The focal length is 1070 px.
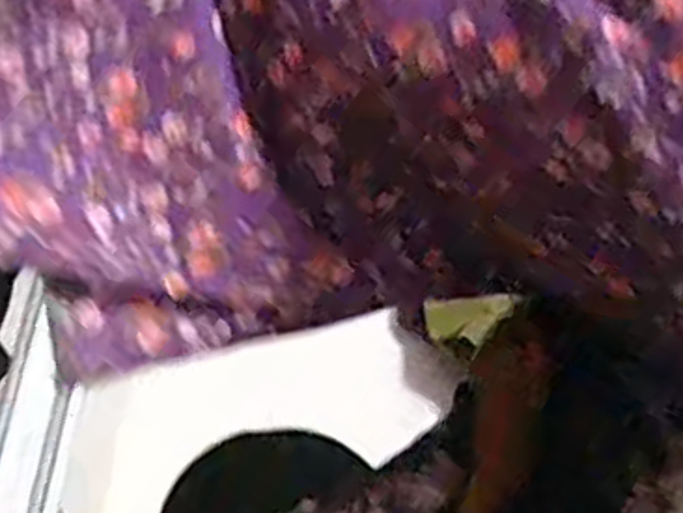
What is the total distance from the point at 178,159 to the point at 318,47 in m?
0.065

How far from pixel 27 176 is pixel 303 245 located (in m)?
0.104

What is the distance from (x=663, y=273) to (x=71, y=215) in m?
0.200

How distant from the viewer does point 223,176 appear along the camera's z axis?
38.4cm

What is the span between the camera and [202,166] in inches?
15.06

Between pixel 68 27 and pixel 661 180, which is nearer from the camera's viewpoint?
pixel 661 180

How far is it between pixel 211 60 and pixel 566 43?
12.6 cm

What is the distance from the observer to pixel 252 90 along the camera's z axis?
388mm

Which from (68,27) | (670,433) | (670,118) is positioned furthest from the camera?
(670,433)

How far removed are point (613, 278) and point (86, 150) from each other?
0.617 feet

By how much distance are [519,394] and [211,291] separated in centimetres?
15.4

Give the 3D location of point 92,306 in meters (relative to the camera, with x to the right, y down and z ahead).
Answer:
(-0.089, 0.018, 0.387)

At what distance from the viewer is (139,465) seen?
32.18 inches

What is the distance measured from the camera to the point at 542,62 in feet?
1.058

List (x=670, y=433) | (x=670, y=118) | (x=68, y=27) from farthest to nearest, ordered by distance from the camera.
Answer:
(x=670, y=433)
(x=68, y=27)
(x=670, y=118)

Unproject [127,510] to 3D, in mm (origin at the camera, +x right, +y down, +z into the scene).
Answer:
(-159, 188, 819)

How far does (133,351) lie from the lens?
39.5 centimetres

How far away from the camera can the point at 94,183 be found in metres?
0.376

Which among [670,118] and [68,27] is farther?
[68,27]

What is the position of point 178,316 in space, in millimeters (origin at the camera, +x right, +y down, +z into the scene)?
(-60, 22, 399)

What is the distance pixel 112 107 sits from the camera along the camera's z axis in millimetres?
376

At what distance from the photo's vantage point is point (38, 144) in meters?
0.365
